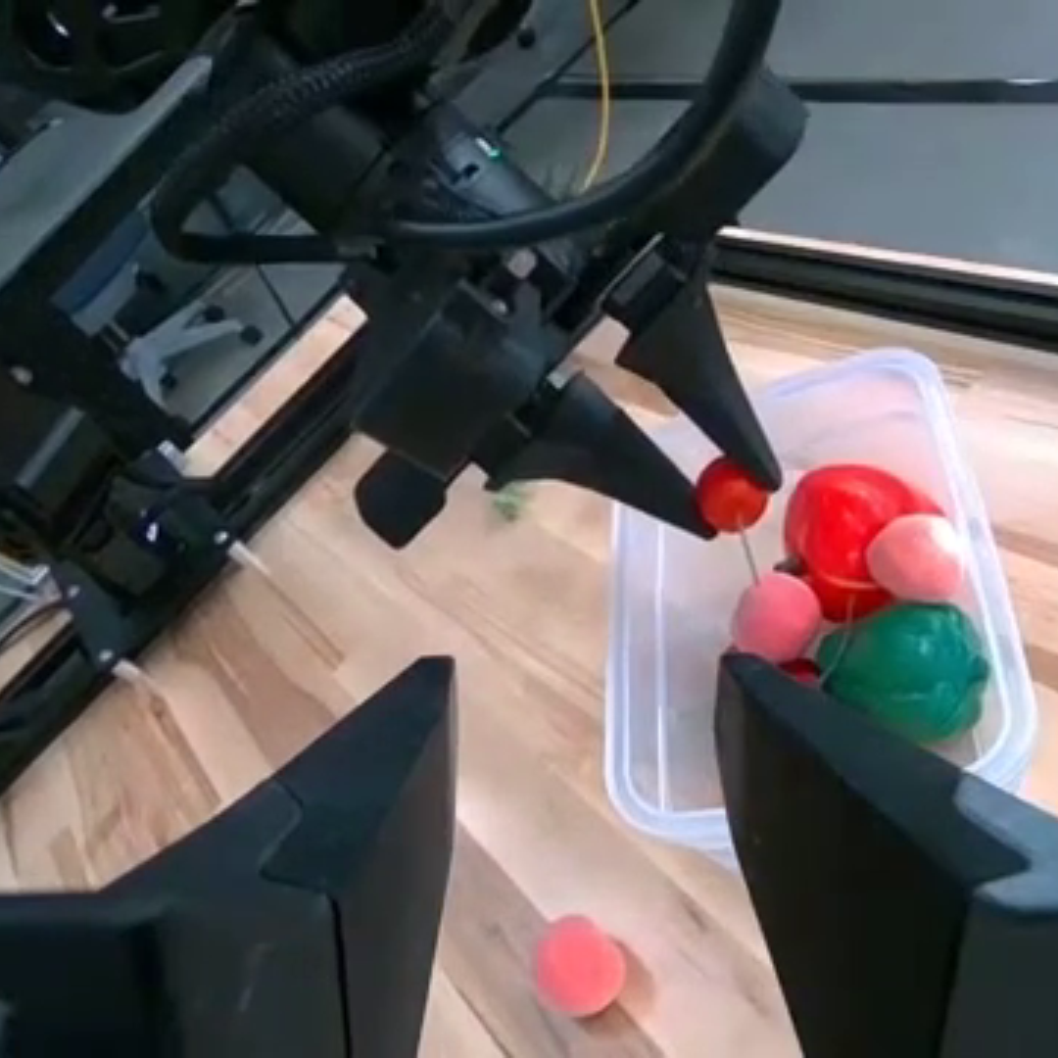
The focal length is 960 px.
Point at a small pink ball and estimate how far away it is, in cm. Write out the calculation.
Pixel: (918, 568)
Edge pixels: (915, 515), (915, 601)
Size in the image = 601 - 515 = 86 px
Physical size: about 2.9 cm
Depth = focal length * physical size / size in the image = 960 * 2.9 / 86 = 32.4 cm
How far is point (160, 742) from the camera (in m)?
0.580
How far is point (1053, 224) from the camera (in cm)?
166.5
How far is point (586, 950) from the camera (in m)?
0.334
